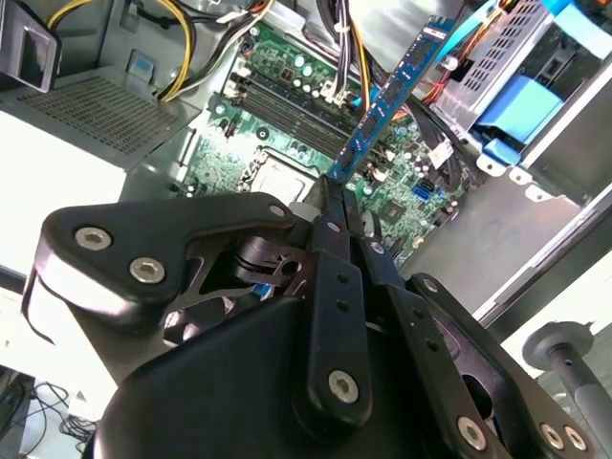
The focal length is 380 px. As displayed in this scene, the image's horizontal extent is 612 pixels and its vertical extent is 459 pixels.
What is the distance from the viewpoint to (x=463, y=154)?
0.290 meters

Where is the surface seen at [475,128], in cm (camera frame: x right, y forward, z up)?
(9.7, 21.3, 5.6)

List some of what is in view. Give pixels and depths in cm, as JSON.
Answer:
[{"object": "ram", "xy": [388, 95], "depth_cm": 16.5}]

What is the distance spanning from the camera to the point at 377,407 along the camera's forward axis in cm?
7.1

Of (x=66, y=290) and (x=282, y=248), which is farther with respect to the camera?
(x=282, y=248)

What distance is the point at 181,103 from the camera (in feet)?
1.112

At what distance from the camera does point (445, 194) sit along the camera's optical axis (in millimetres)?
366

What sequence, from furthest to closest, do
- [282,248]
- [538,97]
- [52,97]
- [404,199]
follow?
[404,199]
[52,97]
[538,97]
[282,248]

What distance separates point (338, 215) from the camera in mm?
143

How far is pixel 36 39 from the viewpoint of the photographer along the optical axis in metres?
0.190

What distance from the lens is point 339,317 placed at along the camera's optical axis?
0.079 m

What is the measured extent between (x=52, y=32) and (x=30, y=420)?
2.315m

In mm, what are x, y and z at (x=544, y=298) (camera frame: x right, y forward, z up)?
(145, 226, -43)

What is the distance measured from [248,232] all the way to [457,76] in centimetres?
21.7

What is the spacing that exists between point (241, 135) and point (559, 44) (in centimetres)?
24.9

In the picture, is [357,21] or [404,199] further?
[404,199]

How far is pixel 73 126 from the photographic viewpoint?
22.8cm

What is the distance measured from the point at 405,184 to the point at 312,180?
3.54 inches
